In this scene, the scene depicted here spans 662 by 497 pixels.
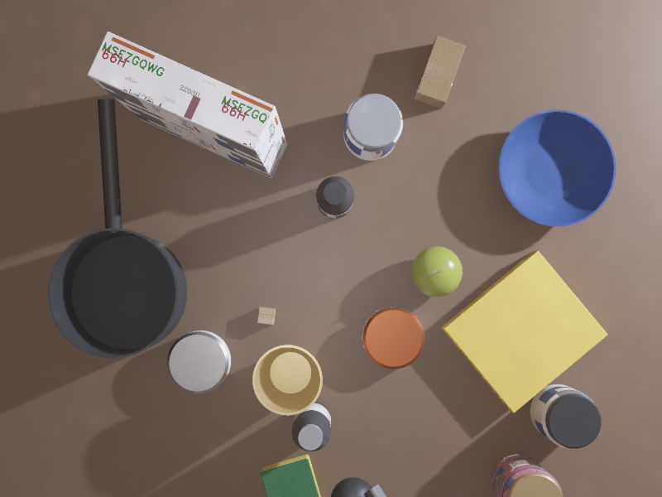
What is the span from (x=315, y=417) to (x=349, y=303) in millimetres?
191

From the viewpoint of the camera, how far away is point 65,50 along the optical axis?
1.31 meters

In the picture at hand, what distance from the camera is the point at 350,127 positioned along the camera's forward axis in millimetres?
1188

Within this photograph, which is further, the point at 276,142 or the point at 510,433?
the point at 510,433

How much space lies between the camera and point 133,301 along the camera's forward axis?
1290 mm

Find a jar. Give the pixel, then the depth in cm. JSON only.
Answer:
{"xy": [372, 127], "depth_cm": 118.8}

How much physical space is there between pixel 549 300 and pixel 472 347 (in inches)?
4.87

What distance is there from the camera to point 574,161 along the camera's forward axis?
129.6 centimetres

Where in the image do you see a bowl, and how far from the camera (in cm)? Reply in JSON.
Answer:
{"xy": [557, 167], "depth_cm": 129.6}

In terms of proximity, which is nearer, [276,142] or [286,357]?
[276,142]

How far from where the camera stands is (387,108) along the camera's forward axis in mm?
1189

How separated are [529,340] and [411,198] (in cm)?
25.4

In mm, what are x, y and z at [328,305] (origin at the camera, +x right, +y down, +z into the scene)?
(-3, 80, 1294)

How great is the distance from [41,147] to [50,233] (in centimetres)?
12.1

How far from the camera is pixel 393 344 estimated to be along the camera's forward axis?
1257mm

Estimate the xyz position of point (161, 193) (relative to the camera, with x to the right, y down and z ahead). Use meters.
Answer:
(-0.239, -0.078, 1.299)

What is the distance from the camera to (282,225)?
4.257 ft

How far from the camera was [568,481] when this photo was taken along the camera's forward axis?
128.6 cm
